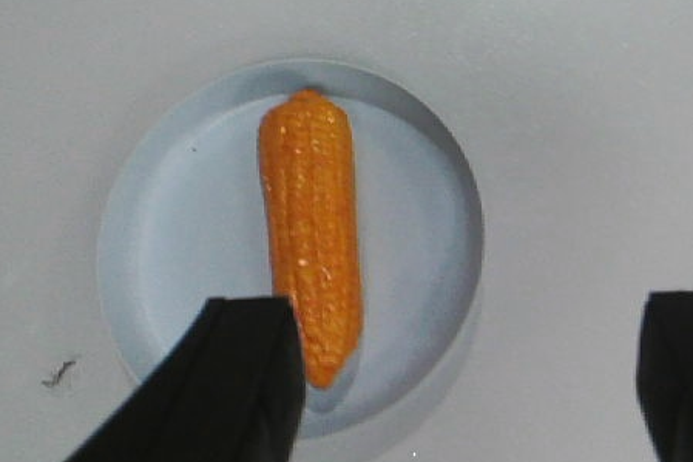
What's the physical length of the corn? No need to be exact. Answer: 14cm.
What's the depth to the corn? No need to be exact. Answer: 34cm.
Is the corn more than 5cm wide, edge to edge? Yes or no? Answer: No.
